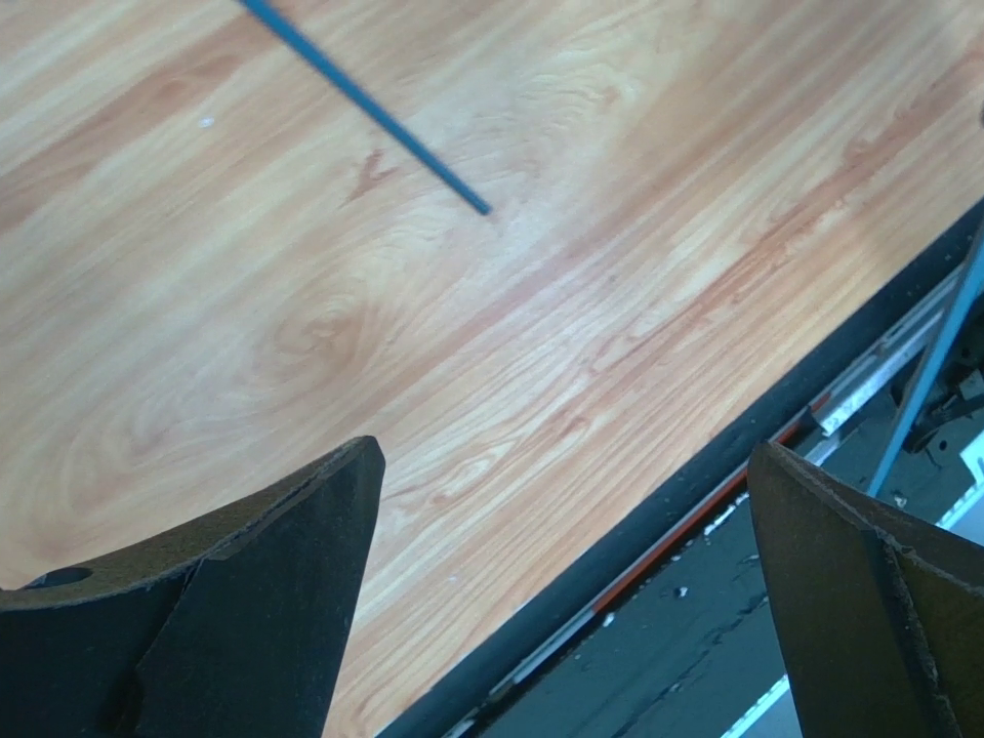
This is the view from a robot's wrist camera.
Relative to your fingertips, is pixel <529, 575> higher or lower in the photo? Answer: Lower.
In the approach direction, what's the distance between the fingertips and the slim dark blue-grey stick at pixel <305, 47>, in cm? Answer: 17.3 centimeters.
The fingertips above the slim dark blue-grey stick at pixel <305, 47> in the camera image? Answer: No.
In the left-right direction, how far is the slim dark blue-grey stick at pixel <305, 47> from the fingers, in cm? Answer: Left: 10.0 centimeters.
